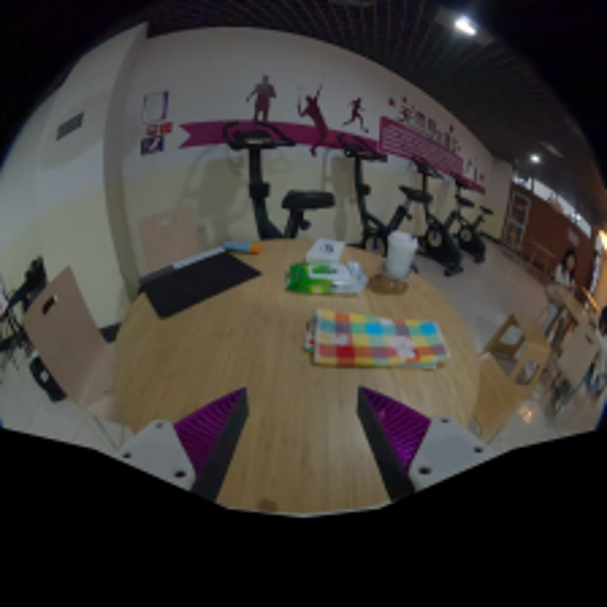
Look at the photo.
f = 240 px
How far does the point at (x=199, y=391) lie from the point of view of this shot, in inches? around 13.7 in
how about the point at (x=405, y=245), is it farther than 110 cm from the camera no
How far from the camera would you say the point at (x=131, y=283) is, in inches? around 58.7 in
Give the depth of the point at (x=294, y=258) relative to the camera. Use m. around 0.795 m
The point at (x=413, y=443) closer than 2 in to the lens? no
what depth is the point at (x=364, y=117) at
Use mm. around 2039 mm
